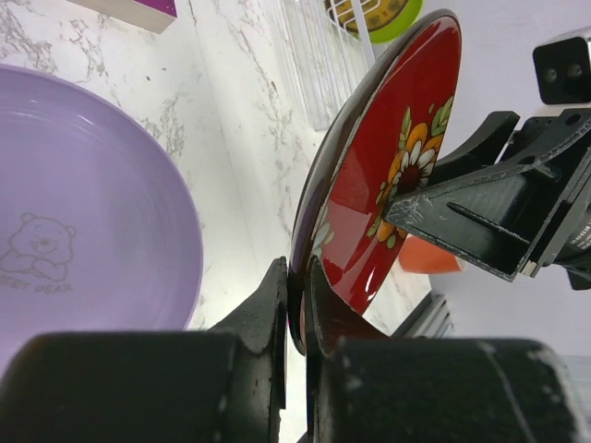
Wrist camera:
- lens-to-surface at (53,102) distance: 22.0 centimetres.
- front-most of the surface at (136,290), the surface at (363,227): The surface at (363,227).
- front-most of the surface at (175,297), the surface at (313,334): The surface at (313,334).
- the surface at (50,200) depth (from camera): 22.1 centimetres.
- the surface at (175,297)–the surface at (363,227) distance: 14.9 centimetres.
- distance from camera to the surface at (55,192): 22.4 centimetres.
